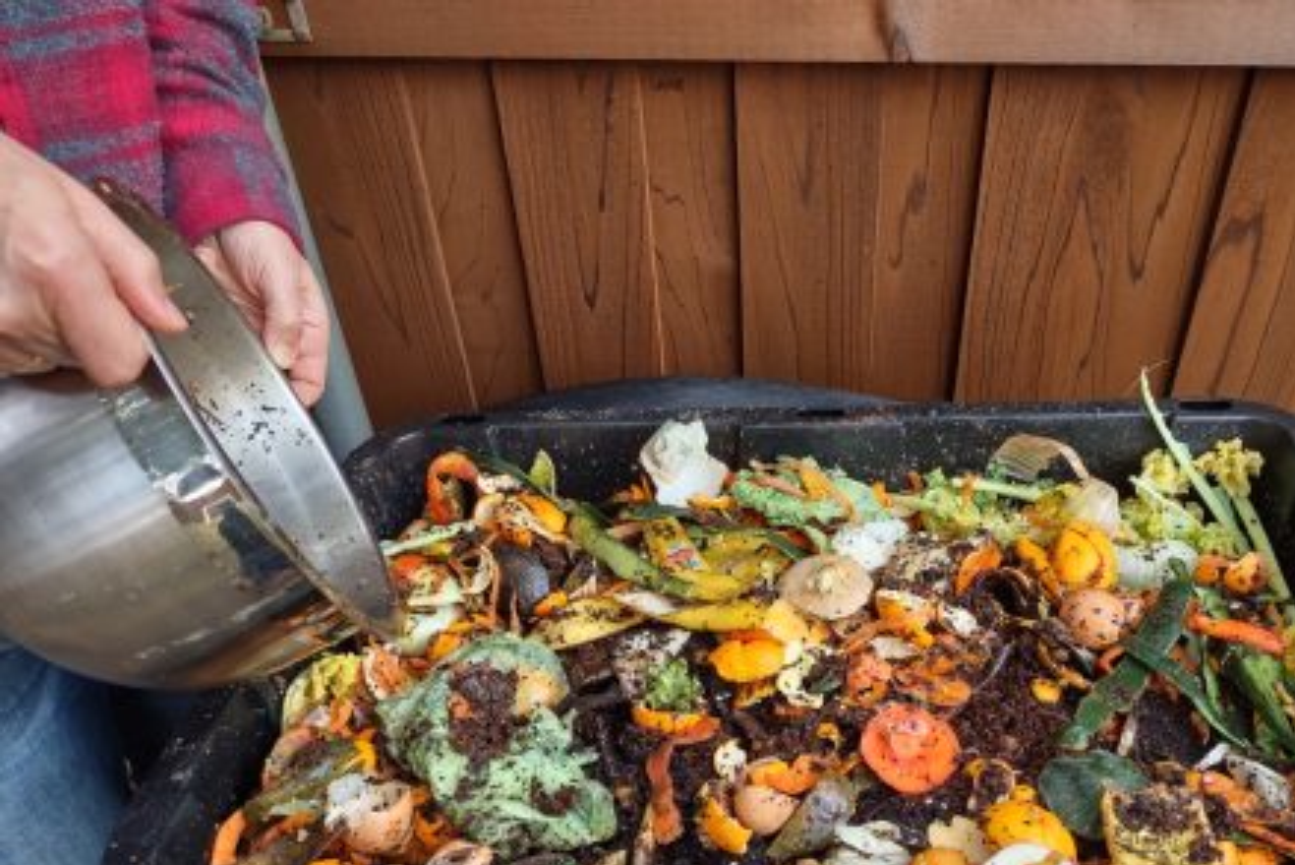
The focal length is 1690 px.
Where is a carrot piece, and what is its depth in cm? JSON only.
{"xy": [1237, 633], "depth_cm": 111.3}
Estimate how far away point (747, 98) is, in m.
1.316
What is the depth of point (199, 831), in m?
1.009
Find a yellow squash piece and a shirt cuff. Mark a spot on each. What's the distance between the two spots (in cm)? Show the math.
Yellow squash piece: pixel (1160, 834), depth: about 99.9 cm
Shirt cuff: pixel (225, 184), depth: about 101.9 cm
Gap in the image plane: about 68.2 cm
Depth gap = 101.9 - 99.9 = 2.0 cm
Total distance = sqrt(gap in the image plane^2 + depth gap^2) = sqrt(68.2^2 + 2.0^2) = 68.2 cm
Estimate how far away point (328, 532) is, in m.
0.918
